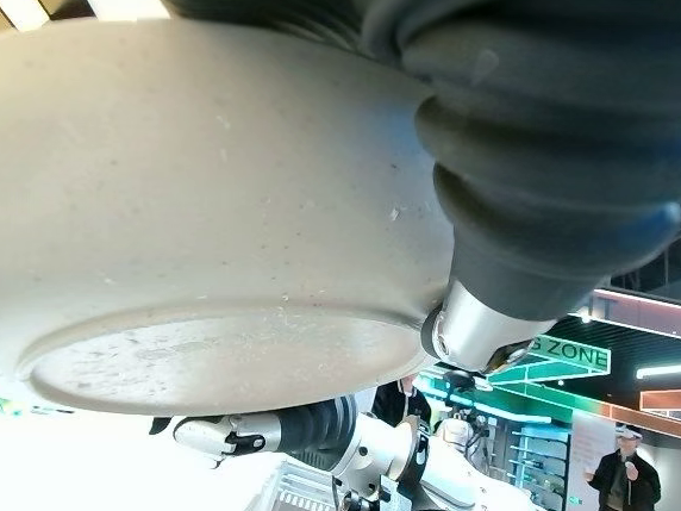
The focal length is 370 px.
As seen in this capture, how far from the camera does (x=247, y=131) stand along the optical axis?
0.10 m

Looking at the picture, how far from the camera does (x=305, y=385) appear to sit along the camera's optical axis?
0.742 feet

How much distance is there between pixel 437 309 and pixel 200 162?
3.91 inches

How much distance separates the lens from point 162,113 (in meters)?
0.09

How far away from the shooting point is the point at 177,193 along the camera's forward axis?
0.09 meters

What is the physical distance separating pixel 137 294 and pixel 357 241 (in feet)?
0.21

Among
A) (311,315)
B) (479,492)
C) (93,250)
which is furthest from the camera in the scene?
(479,492)

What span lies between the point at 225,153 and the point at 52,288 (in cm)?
6.4

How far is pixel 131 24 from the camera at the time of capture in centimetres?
8.2

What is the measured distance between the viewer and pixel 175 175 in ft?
0.30

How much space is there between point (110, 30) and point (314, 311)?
89mm

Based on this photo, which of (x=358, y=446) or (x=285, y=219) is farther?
(x=358, y=446)

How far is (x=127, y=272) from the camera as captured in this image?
101 mm

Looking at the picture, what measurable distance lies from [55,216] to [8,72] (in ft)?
0.10

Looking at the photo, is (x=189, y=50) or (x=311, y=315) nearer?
(x=189, y=50)

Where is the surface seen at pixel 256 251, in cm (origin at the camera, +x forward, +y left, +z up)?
(10.2, 2.3, 0.1)

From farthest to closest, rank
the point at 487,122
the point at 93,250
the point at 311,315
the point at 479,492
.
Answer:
1. the point at 479,492
2. the point at 311,315
3. the point at 93,250
4. the point at 487,122

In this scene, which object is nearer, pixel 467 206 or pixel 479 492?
pixel 467 206

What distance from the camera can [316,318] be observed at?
0.15 meters

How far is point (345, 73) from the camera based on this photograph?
0.08 metres

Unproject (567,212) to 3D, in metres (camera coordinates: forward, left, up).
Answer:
(0.067, -0.041, 0.008)

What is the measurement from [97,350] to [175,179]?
11.8cm

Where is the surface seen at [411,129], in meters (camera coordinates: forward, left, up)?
(0.098, -0.018, 0.033)
